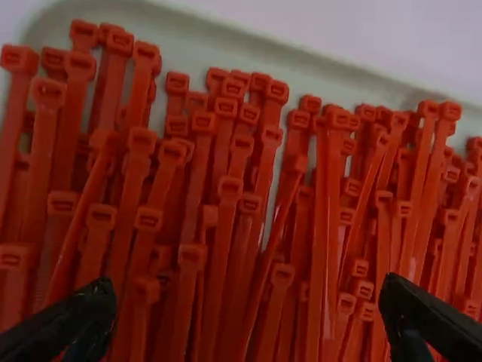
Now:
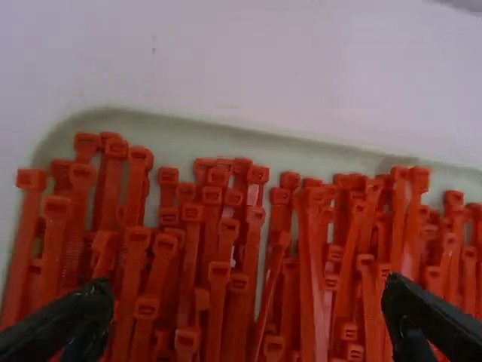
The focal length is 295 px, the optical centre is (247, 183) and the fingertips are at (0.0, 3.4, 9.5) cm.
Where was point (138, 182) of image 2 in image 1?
[145, 83]
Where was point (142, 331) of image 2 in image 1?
[143, 243]
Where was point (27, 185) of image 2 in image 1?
[14, 64]
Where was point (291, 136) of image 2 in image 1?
[317, 54]
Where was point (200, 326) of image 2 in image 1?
[206, 243]
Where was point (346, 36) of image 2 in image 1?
out of view
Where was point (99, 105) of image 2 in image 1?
out of view
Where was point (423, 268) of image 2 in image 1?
[442, 210]
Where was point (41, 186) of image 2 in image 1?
[31, 70]
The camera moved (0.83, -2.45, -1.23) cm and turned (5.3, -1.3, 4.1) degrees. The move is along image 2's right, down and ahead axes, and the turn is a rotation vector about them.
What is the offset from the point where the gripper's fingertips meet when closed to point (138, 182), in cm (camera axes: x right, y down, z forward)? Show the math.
In image 1: (145, 83)
Lens distortion: small
Without the rotation = (145, 83) rotated by (-5.3, 1.3, -4.1) degrees = (149, 120)
Shift in y = 120 - 182 = -62 px
Pixels from centre = 120 - 183 = -63 px
Depth = (focal length * move down - pixels from centre * move ahead) / shift = (295 * (-2.45) - (-63) * (-1.23)) / (-62) = (-722.75 - 77.49) / (-62) = -800.24 / (-62) = 12.9 cm
Right of the camera = (x - centre x) * depth / focal length = (138 - 247) * 12.9 / 295 = -4.8 cm
Down from the camera = (y - centre y) * depth / focal length = (182 - 183) * 12.9 / 295 = 0.0 cm
Offset = (right, down, depth) - fingertips = (-4.8, 0.0, 12.9) - (0.0, 3.4, 9.5) = (-4.8, -3.4, 3.4) cm
Between the fingers? no
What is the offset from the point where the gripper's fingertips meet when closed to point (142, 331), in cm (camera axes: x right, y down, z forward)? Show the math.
In image 1: (143, 243)
Lens distortion: small
Without the rotation = (143, 243) rotated by (-5.3, 1.3, -4.1) degrees = (154, 279)
Shift in y = 279 - 331 = -52 px
Pixels from centre = 279 - 183 = 96 px
Depth = (focal length * move down - pixels from centre * move ahead) / shift = (295 * (-2.45) - 96 * (-1.23)) / (-52) = (-722.75 - (-118.08)) / (-52) = -604.67 / (-52) = 11.6 cm
Right of the camera = (x - centre x) * depth / focal length = (142 - 247) * 11.6 / 295 = -4.1 cm
Down from the camera = (y - centre y) * depth / focal length = (331 - 183) * 11.6 / 295 = 5.8 cm
Offset = (right, down, depth) - fingertips = (-4.1, 5.8, 11.6) - (0.0, 3.4, 9.5) = (-4.1, 2.4, 2.1) cm
Between the fingers? no
